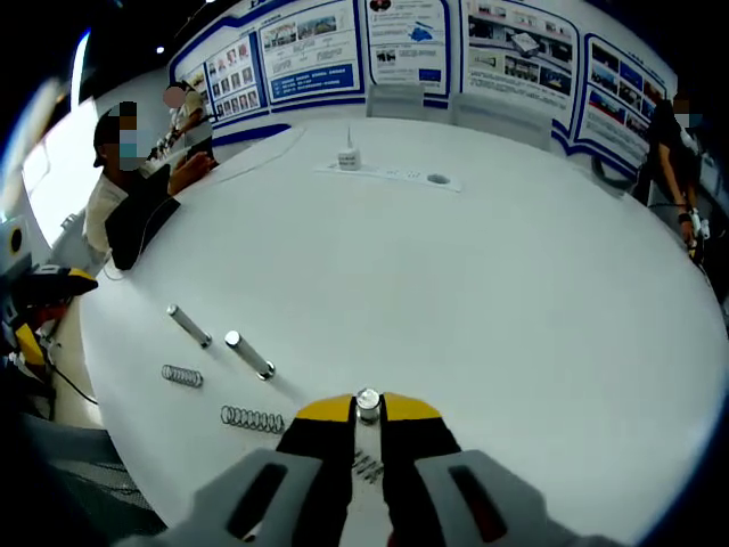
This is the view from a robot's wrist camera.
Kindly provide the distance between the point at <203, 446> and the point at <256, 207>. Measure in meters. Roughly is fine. approximately 0.36 m
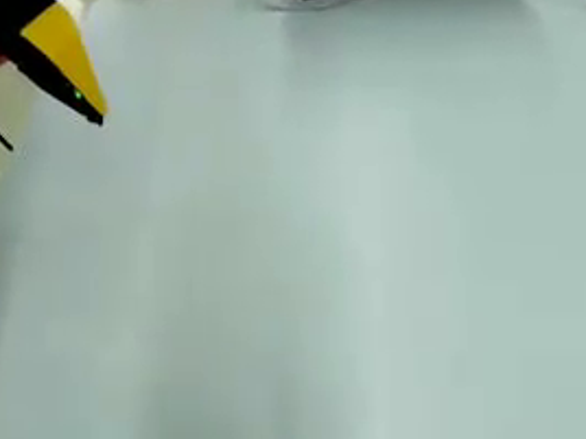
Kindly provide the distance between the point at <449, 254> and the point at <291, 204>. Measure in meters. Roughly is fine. approximately 0.09 m
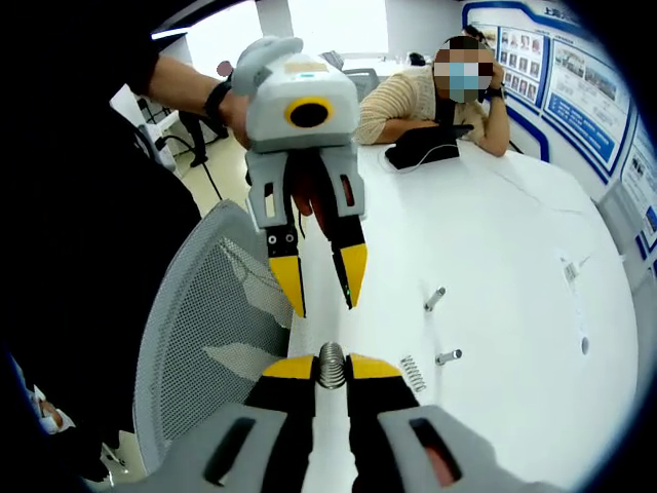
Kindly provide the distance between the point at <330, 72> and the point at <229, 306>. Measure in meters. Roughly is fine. approximately 0.28 m
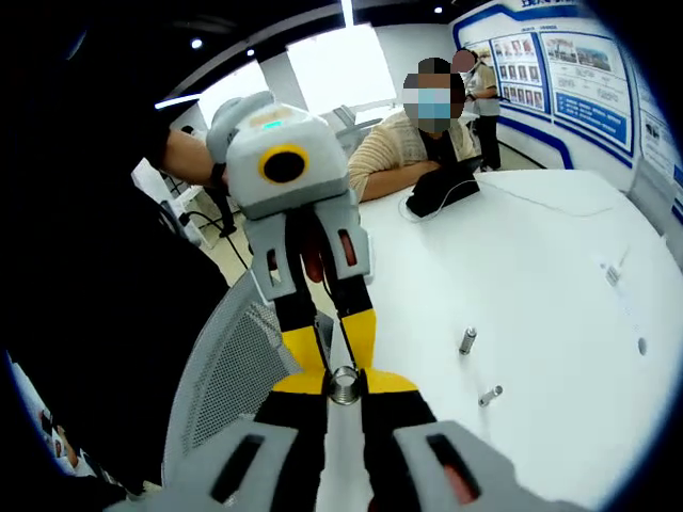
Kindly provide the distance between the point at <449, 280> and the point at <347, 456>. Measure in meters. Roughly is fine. approximately 0.32 m
